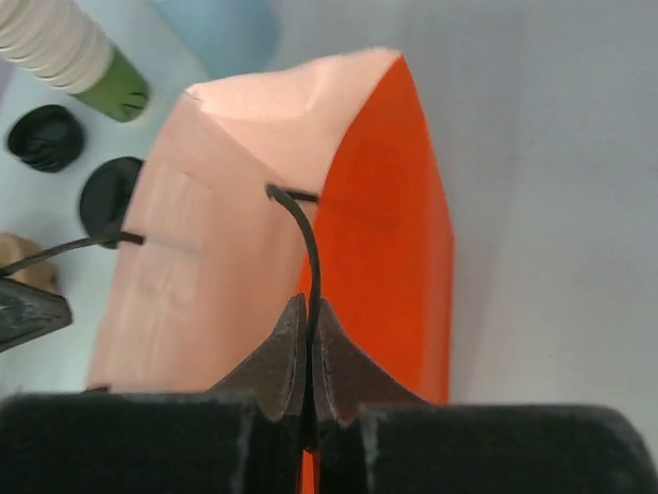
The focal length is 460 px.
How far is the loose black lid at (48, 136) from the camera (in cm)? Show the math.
True span ~ 8.7 cm
Edges: (27, 164), (69, 111)
Apparent span = sqrt((69 - 27)**2 + (164 - 111)**2) = 68 px
Distance from the camera = focal length * true span / apparent span = 460 * 8.7 / 68 = 58.9 cm
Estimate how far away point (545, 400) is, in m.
0.374
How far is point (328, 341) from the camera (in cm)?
10.5
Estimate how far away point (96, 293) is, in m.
0.552
